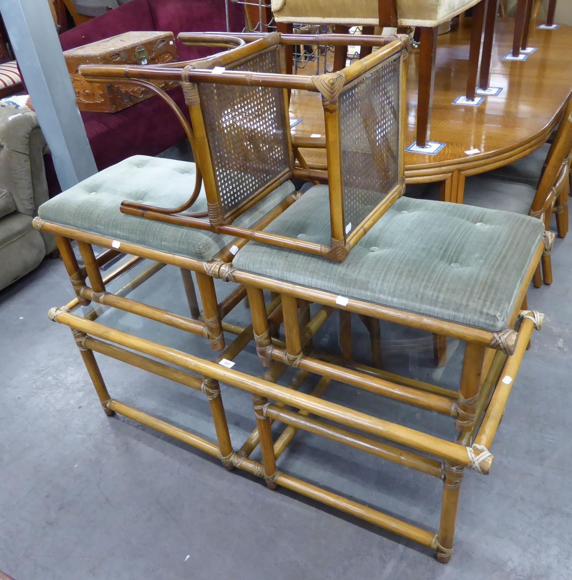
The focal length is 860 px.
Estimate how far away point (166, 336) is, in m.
1.891
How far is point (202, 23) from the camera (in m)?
3.813
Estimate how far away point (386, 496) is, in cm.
186.9
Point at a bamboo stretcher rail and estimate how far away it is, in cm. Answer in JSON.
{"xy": [282, 395], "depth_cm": 167.1}
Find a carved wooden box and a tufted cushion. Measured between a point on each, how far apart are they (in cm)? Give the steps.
Carved wooden box: pixel (119, 55), depth ≈ 296.5 cm
Tufted cushion: pixel (411, 258), depth ≈ 153.0 cm
Offset across the image ≈ 110.1 cm
Depth offset = 296.5 − 153.0 = 143.5 cm
Total distance = √(offset across the image² + depth offset²) = √(110.1² + 143.5²) = 180.9 cm
